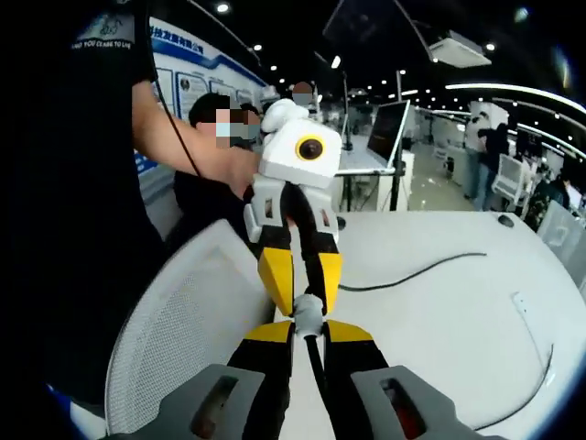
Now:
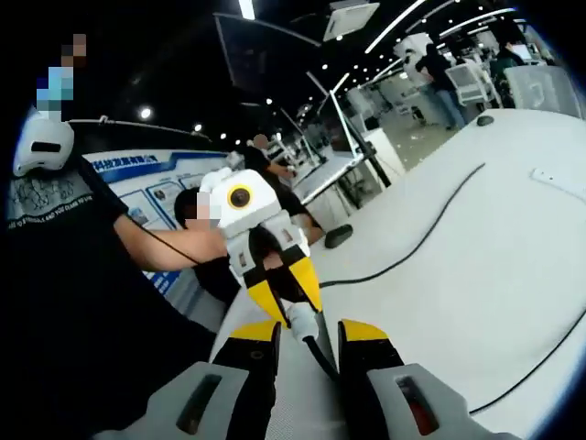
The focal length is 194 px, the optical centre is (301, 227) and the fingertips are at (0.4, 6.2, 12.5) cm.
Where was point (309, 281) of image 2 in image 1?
[332, 279]
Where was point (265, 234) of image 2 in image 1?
[301, 199]
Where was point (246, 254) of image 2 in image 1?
[275, 205]
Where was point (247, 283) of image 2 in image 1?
[265, 239]
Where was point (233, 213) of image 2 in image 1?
[291, 157]
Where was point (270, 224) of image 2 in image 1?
[311, 193]
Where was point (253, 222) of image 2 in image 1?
[296, 178]
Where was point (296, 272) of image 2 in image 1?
[324, 264]
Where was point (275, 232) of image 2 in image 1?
[313, 205]
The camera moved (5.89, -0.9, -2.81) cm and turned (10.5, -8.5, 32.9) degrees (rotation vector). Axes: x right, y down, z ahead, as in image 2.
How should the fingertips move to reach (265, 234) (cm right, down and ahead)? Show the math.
In image 1: (301, 199)
Lens distortion: small
Without the rotation = (301, 199) rotated by (-10.5, 8.5, -32.9) degrees = (323, 229)
Shift in x = 323 - 265 = 58 px
Pixels from centre = 323 - 301 = 22 px
Depth = (focal length · move right - pixels from centre · move ahead) / shift = (194 · 5.89 - 22 · (-2.81)) / 58 = (1142.66 - (-61.82)) / 58 = 1204.48 / 58 = 20.8 cm
Right of the camera ≈ -4.0 cm
Down from the camera ≈ 0.7 cm
Offset = (right, down, depth) - fingertips = (-4.0, 0.7, 20.8) - (0.4, 6.2, 12.5) = (-4.4, -5.5, 8.3) cm
Between the fingers? no
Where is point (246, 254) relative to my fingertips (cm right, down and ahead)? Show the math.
In image 1: (275, 205)
Lens distortion: small
Without the rotation = (275, 205) rotated by (-10.5, 8.5, -32.9) degrees = (305, 248)
Shift in x = 305 - 246 = 59 px
Pixels from centre = 305 - 301 = 4 px
Depth = (focal length · move right - pixels from centre · move ahead) / shift = (194 · 5.89 - 4 · (-2.81)) / 59 = (1142.66 - (-11.24)) / 59 = 1153.9 / 59 = 19.6 cm
Right of the camera ≈ -5.7 cm
Down from the camera ≈ 2.8 cm
Offset = (right, down, depth) - fingertips = (-5.7, 2.8, 19.6) - (0.4, 6.2, 12.5) = (-6.1, -3.4, 7.1) cm
Between the fingers? no
